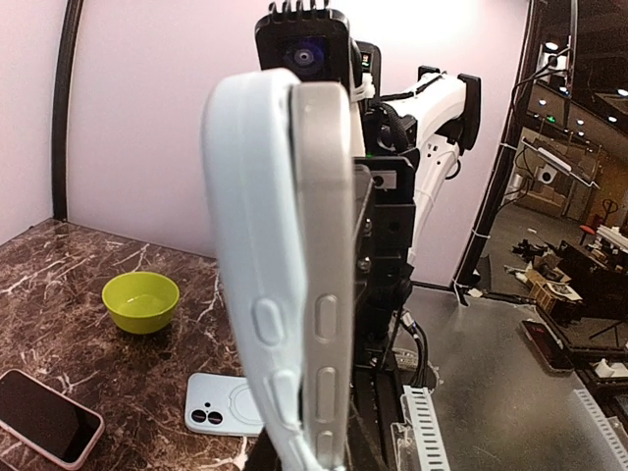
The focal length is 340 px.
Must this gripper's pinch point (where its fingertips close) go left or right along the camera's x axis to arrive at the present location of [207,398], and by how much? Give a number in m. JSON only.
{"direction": "left", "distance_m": 0.113}

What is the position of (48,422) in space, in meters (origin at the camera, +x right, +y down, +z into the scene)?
(-0.267, 0.192, 0.240)

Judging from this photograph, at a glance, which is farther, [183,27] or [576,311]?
[576,311]

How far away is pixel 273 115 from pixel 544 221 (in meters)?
6.323

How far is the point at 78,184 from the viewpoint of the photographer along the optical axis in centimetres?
72.0

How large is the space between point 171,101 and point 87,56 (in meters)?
0.270

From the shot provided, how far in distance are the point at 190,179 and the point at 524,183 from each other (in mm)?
729

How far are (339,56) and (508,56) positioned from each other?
2.131 feet

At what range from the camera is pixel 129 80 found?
61.7 centimetres

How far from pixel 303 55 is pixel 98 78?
0.752m

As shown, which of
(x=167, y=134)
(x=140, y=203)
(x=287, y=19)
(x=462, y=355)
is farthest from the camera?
(x=140, y=203)

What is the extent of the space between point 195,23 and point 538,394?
0.941 meters

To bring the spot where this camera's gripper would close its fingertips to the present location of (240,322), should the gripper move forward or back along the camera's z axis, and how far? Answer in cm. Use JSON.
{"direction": "back", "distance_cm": 4.3}

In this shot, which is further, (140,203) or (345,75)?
(140,203)

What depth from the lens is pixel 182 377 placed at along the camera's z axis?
1.230ft

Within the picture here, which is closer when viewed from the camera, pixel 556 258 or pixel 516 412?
pixel 516 412

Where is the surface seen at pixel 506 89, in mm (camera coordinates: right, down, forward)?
(411, -301, 561)

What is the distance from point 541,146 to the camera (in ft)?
1.793

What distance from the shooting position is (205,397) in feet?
1.105

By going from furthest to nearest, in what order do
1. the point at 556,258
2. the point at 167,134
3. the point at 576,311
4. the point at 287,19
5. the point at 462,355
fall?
the point at 556,258
the point at 576,311
the point at 167,134
the point at 462,355
the point at 287,19

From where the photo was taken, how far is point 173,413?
0.322m

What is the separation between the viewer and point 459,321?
619mm

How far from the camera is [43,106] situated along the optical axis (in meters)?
0.579

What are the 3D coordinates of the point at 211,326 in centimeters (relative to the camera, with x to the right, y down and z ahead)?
(-14.2, 13.4, 48.0)

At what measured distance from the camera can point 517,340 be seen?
0.576 m

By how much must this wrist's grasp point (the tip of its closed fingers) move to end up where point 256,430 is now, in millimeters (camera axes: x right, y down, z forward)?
(-56, 153, 227)

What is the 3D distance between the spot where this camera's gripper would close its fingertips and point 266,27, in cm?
13.5
